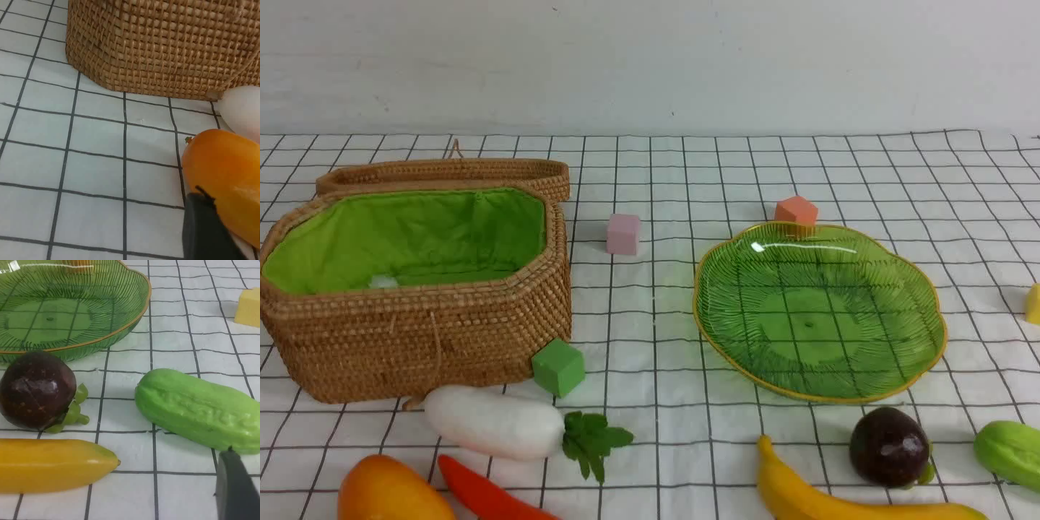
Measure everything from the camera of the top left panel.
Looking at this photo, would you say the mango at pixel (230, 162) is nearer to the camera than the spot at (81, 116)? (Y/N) Y.
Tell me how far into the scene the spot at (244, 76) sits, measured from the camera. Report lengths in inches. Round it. 13
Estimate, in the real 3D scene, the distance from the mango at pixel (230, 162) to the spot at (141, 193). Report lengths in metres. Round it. 0.07
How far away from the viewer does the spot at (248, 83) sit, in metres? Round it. 0.35
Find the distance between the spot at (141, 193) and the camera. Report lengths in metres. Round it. 0.25
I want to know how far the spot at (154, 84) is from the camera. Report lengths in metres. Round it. 0.33
